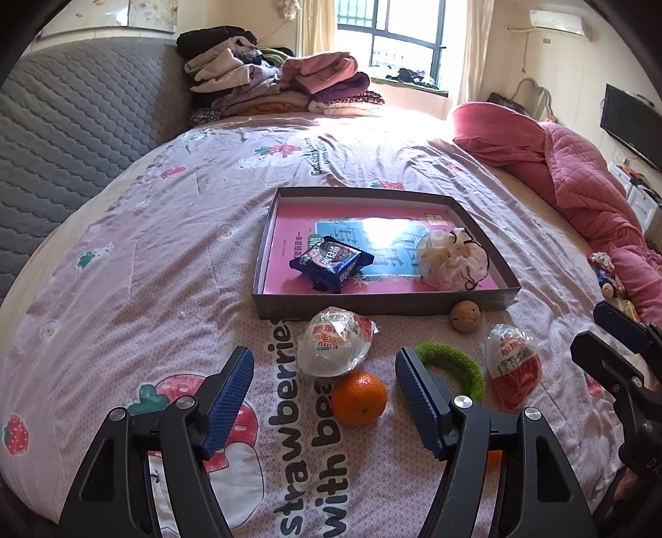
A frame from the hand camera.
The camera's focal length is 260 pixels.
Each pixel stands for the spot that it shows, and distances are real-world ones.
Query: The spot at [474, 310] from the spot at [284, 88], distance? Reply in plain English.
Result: Around 51.2 inches.
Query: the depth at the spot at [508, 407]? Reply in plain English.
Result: Looks like 6.3 inches.
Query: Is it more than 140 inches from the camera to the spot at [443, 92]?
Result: no
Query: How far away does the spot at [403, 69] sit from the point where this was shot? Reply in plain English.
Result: Approximately 82.9 inches.
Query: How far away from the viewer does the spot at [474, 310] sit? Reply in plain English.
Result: Depth: 8.8 inches.
